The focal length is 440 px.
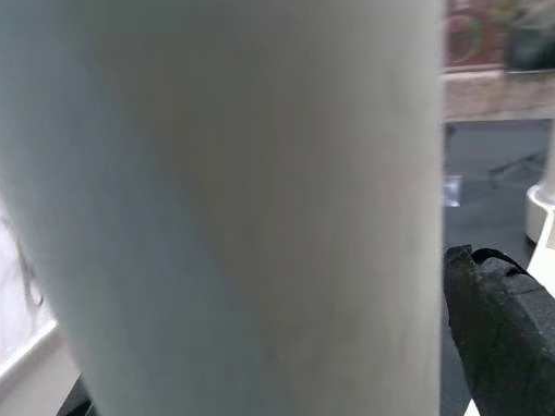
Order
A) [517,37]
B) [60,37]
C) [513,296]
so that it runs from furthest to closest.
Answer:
[517,37] → [513,296] → [60,37]

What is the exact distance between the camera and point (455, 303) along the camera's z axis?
0.298 ft

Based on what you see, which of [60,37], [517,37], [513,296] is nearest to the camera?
[60,37]

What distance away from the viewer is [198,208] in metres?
0.047

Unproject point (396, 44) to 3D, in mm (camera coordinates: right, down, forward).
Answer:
(13, -18, 47)

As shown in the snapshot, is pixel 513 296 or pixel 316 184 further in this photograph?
pixel 513 296

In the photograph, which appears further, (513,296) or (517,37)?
(517,37)

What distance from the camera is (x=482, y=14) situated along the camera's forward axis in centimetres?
86.7

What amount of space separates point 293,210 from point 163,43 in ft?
0.069

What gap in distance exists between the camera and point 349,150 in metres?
0.048

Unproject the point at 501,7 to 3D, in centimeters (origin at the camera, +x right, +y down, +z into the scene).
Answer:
(43.6, -39.2, 85.3)

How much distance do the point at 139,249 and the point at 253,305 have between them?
0.015 meters

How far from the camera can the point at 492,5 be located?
2.812ft

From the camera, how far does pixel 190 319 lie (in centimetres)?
5.3

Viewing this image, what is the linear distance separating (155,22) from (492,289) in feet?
0.221

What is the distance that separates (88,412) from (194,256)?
1.50 inches

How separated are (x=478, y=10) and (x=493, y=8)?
28 mm

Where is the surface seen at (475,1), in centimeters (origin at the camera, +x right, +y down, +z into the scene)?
(39.1, -40.6, 86.4)

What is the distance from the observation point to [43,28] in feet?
0.144

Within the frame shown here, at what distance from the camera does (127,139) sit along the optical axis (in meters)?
0.046

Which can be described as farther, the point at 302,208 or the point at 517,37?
the point at 517,37

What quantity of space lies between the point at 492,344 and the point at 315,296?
3.8 cm

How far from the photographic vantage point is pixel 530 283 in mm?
76
